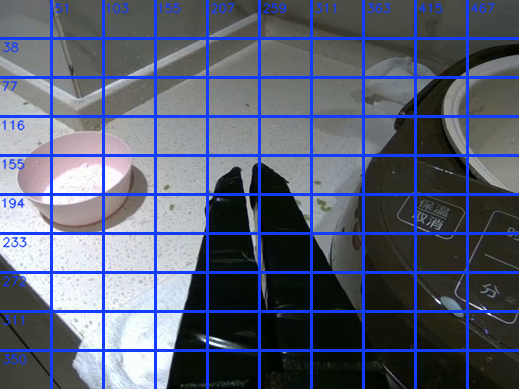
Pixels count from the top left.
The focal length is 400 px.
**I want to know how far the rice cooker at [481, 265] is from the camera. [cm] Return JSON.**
{"result_cm": 15.2}

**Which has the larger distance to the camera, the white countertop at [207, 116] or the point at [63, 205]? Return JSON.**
{"result": "white countertop at [207, 116]"}

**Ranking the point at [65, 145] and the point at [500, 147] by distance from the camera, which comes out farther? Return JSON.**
{"result": "point at [65, 145]"}

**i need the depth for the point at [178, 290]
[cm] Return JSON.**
{"result_cm": 35.1}

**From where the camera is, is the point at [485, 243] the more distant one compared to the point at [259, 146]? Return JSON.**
{"result": false}

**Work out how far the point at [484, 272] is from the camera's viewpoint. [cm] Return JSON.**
{"result_cm": 15.0}

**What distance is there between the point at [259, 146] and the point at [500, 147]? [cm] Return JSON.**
{"result_cm": 25.8}

